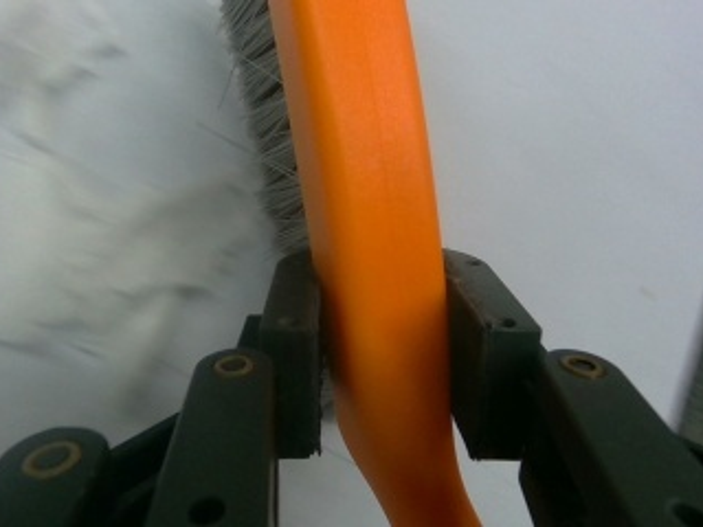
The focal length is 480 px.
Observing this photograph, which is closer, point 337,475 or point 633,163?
point 337,475

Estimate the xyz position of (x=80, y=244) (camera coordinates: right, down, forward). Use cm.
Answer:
(-7.9, -0.5, 13.6)

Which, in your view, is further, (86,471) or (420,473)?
(420,473)

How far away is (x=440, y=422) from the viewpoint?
0.088 m

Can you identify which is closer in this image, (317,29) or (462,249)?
(317,29)

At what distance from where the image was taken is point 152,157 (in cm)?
14.7

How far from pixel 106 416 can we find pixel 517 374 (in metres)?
0.114

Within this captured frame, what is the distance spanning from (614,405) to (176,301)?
0.118 m

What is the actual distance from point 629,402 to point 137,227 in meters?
0.131

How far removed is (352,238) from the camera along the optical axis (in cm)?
8.1

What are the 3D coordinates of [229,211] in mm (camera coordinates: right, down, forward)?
(-39, -17, 152)

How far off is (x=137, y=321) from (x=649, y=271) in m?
0.200

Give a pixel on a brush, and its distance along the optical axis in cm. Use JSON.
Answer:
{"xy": [370, 220], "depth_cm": 8.2}

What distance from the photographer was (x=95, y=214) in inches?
5.48

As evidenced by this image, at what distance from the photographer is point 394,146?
0.266 ft

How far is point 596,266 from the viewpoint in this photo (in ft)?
0.641

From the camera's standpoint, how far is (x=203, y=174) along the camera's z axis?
151mm

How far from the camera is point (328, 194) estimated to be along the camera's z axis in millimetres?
81
